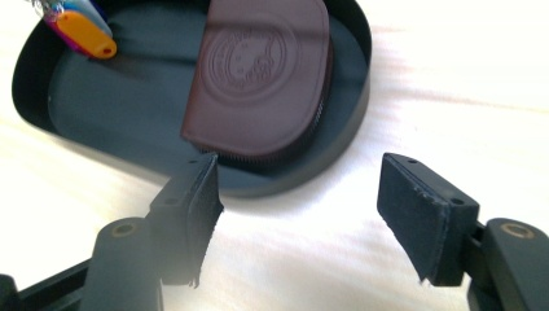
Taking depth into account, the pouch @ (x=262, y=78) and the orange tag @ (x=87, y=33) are 170 mm apart.
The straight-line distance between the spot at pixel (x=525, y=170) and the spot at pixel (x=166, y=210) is 163 mm.
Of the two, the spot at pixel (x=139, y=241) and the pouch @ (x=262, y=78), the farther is the pouch @ (x=262, y=78).
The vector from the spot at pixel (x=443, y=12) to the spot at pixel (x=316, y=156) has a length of 122 mm.
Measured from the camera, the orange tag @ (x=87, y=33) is 229 mm away.
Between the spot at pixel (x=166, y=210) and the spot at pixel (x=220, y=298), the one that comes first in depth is the spot at pixel (x=166, y=210).
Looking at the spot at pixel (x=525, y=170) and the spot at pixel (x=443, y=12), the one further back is the spot at pixel (x=443, y=12).
